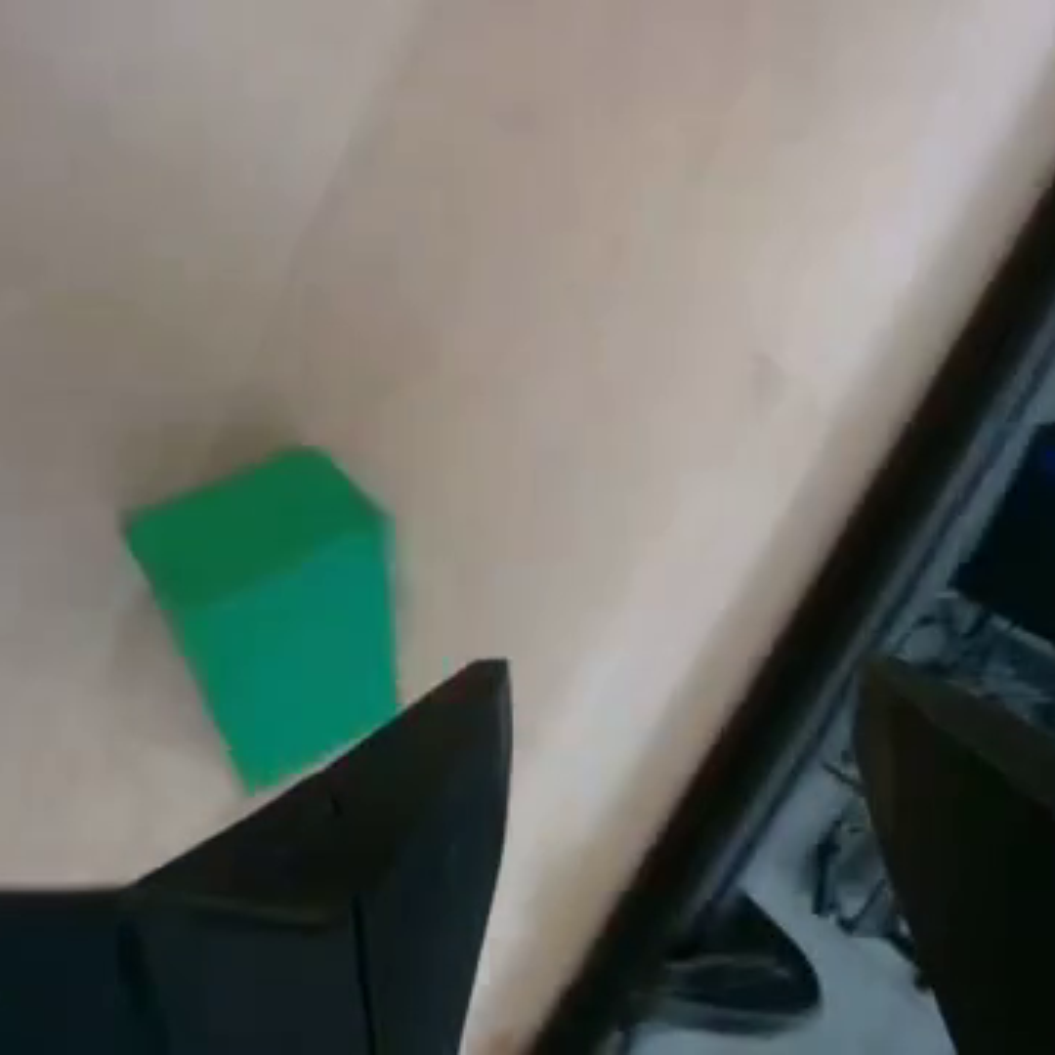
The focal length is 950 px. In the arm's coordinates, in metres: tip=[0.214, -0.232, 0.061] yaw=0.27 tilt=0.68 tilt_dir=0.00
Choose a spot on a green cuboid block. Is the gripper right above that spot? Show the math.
Green cuboid block: at (271, 599)
Where the gripper would land: (409, 495)
Error right in the picture ≈ -0.030 m
Error up in the picture ≈ 0.003 m
Picture right, in the arm's axes = (cos(yaw), sin(yaw)) = (cos(0.27), sin(0.27)) = (0.964, 0.267)
Picture up, in the arm's axes = (-sin(yaw), cos(yaw)) = (-0.267, 0.964)
Move = error right * picture right + error up * picture up = -0.030 * (0.964, 0.267) + 0.003 * (-0.267, 0.964) = (-0.030, -0.005) m
Target = tip + move = (0.214, -0.232) + (-0.030, -0.005) = (0.184, -0.237) m
Length of the move = sqrt((-0.030)^2 + (-0.005)^2) = 0.030 m
Lined up (within 0.02 m)? 0.030 >= 0.02, so no
